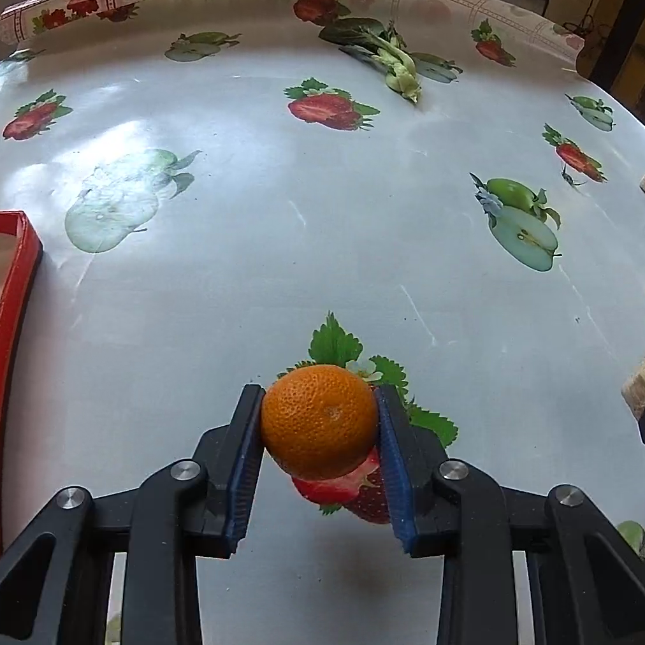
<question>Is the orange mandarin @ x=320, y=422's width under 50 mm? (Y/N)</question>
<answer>Y</answer>
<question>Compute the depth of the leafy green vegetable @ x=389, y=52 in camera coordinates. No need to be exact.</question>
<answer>344 mm</answer>
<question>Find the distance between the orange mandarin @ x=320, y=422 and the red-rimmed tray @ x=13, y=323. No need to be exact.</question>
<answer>151 mm</answer>
